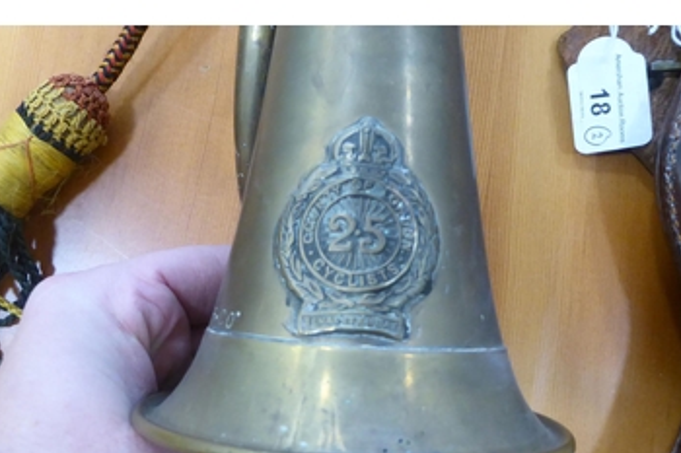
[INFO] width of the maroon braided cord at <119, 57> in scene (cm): 0.7
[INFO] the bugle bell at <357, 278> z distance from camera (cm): 29.6
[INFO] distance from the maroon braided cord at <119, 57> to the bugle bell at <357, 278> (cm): 16.3
